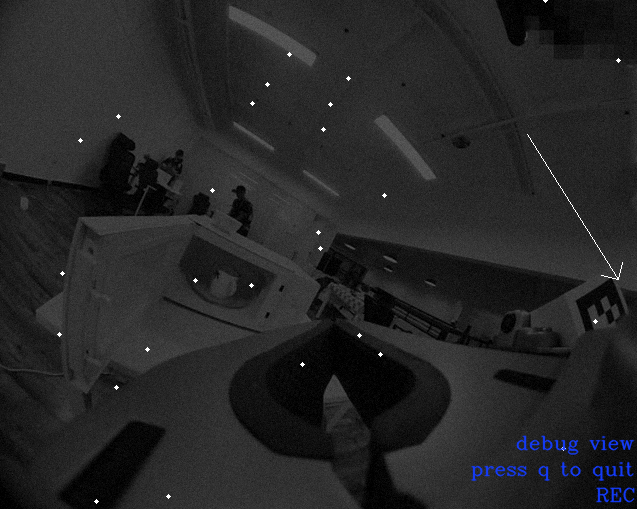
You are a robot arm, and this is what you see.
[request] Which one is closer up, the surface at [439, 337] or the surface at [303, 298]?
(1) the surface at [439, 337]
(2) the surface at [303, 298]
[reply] 2
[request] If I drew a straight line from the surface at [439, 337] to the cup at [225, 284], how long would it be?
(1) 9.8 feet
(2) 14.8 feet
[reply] 1
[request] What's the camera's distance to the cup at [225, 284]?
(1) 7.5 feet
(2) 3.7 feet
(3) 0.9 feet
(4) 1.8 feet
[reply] 4
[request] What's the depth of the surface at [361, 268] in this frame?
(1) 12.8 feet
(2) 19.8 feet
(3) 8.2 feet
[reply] 2
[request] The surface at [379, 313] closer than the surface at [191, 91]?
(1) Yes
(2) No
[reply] 1
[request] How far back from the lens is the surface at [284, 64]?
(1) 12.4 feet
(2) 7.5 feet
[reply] 2
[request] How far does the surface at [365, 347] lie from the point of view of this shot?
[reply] 0.3 feet
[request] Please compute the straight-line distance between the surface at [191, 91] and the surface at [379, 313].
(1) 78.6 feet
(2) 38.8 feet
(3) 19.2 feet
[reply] 3
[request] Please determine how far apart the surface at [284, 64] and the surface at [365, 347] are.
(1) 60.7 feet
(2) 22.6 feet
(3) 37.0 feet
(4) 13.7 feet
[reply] 4
